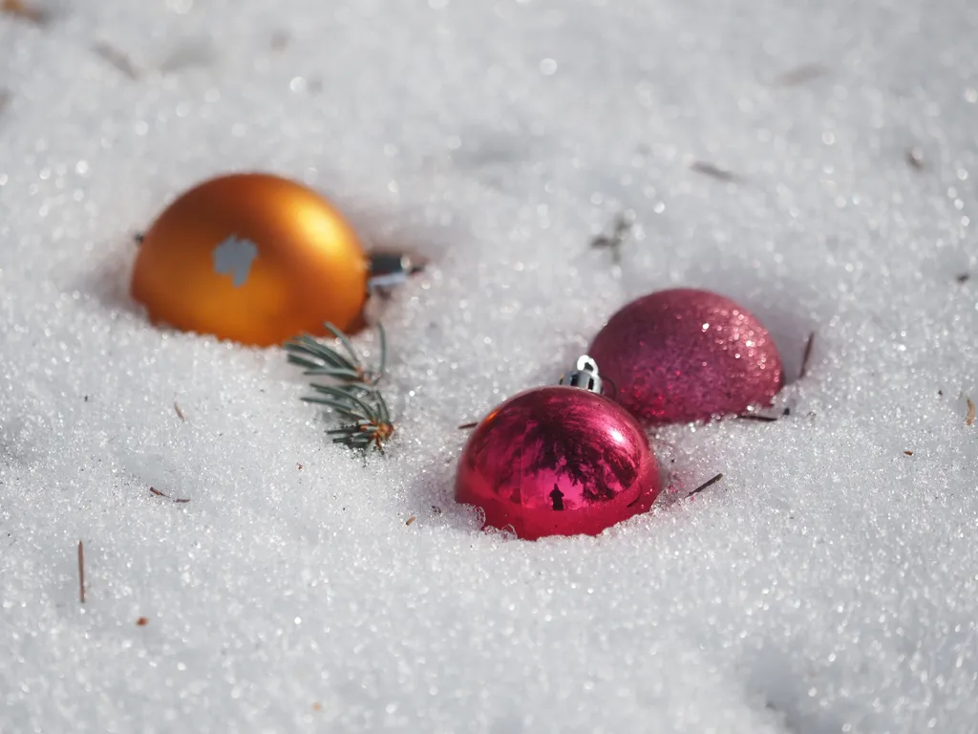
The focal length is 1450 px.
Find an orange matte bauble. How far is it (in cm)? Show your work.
Pixel: (251, 261)
Edges: (136, 259), (369, 268)
Apparent span = √((369 − 136)² + (268 − 259)²) = 233 px
True span ≈ 6.1 cm
Distance = focal length × true span / apparent span = 1450 × 6.1 / 233 = 38.0 cm
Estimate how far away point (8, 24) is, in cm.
46.3
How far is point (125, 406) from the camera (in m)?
0.36
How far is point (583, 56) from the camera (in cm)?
46.5
